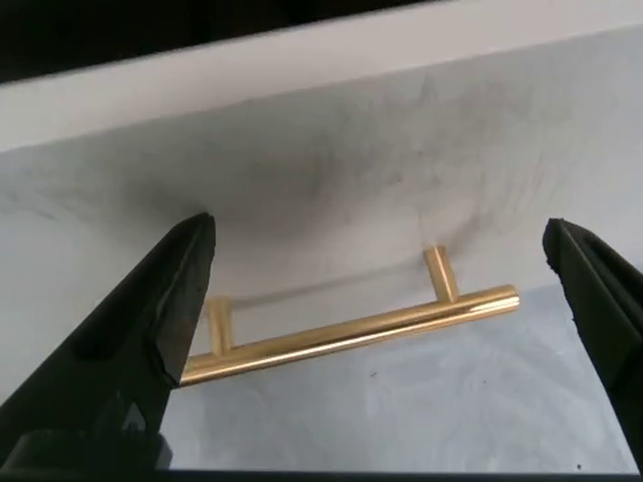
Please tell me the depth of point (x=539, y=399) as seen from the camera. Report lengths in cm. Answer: 58.8 cm
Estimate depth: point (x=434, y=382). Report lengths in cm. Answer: 61.4 cm
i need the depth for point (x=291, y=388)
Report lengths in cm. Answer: 63.9 cm
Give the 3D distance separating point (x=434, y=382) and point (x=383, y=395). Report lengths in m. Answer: 0.075 m
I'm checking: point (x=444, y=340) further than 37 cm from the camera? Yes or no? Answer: yes
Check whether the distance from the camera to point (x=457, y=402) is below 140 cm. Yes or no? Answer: yes
